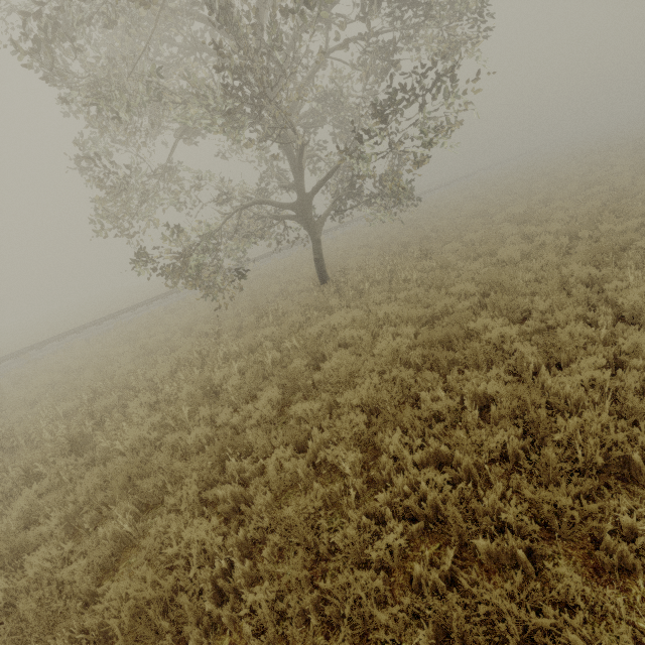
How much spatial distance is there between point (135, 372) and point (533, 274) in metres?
11.6

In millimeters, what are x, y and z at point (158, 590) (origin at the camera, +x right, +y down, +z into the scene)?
(-1831, 2991, 3605)

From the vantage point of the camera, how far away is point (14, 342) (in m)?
28.9

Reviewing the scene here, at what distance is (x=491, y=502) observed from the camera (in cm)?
331

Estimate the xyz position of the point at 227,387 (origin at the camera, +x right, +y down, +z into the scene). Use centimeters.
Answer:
(-224, 153, 757)

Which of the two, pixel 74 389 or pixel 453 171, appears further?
pixel 453 171

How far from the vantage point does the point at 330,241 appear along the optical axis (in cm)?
2508

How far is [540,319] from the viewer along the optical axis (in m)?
6.39

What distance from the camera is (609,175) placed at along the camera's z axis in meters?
15.2

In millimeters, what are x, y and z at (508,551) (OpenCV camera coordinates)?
(1731, 2134, 3002)

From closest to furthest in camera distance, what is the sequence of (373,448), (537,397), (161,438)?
(537,397)
(373,448)
(161,438)

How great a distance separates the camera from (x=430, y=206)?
2619 centimetres

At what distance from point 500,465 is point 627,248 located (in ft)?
24.4

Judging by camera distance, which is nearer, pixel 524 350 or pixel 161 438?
pixel 524 350

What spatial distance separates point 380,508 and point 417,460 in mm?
780

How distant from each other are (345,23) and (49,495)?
12.9 m

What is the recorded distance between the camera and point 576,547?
3016 millimetres

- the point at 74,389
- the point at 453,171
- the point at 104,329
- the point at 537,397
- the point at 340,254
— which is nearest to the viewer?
the point at 537,397

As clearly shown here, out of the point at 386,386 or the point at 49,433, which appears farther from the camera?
the point at 49,433

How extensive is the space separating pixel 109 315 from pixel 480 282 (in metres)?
23.9

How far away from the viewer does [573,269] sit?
24.5ft
